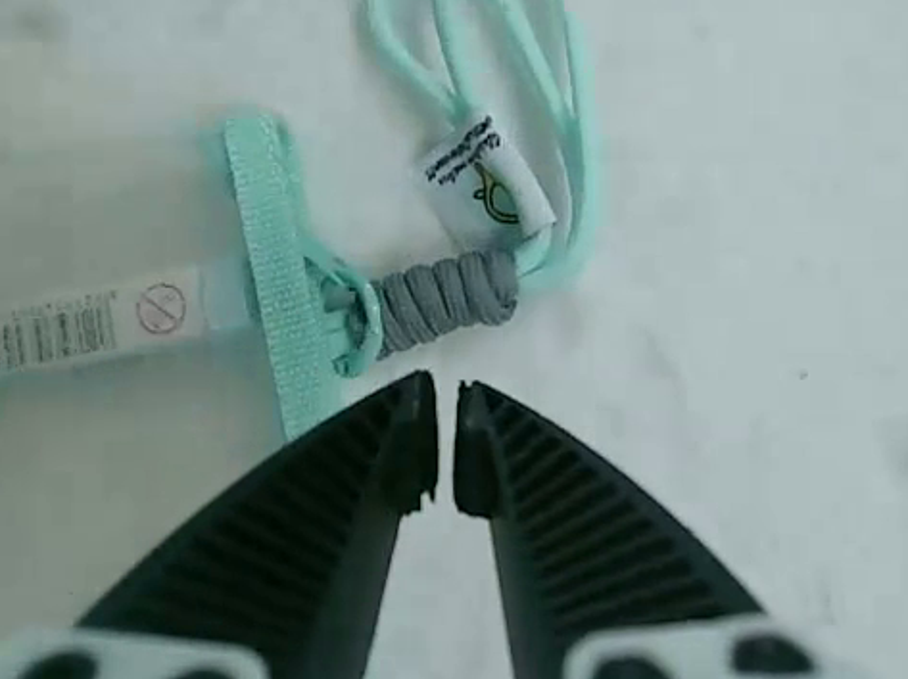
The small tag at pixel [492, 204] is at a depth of 0.212 meters.
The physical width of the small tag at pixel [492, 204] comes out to 0.025 meters.
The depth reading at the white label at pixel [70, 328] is 0.200 meters.
